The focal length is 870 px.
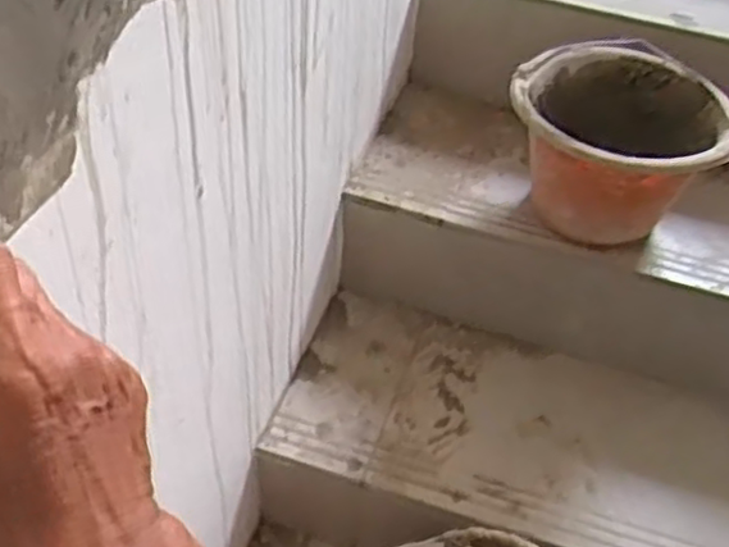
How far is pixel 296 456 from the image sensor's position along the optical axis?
3.286 feet

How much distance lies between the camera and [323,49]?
2.754 feet

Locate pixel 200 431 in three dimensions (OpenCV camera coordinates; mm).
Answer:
(-154, 148, 813)

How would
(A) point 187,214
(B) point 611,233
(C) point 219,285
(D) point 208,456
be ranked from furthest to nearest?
(B) point 611,233 > (D) point 208,456 > (C) point 219,285 > (A) point 187,214

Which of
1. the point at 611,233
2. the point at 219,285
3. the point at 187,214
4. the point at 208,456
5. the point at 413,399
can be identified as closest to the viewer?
the point at 187,214

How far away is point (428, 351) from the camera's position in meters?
1.157

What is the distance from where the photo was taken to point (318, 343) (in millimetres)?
1131

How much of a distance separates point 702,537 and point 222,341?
570 mm

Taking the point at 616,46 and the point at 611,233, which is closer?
the point at 611,233

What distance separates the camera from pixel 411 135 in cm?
121.2

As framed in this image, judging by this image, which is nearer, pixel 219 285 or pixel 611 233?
pixel 219 285

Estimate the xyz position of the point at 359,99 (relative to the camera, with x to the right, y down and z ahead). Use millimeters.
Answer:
(-6, -207, 1028)

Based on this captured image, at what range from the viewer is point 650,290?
1.014 m

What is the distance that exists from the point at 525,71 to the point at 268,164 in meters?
0.367

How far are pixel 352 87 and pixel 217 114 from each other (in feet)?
1.151

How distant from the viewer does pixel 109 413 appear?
0.320m

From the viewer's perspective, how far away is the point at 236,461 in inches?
37.50

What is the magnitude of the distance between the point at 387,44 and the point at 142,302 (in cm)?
58.7

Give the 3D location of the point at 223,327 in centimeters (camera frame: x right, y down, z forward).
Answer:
(-12.9, 4.9, 79.1)

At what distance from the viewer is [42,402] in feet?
0.967

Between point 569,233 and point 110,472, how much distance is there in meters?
0.770

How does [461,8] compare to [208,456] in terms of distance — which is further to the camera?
[461,8]

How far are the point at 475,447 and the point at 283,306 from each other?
0.288m
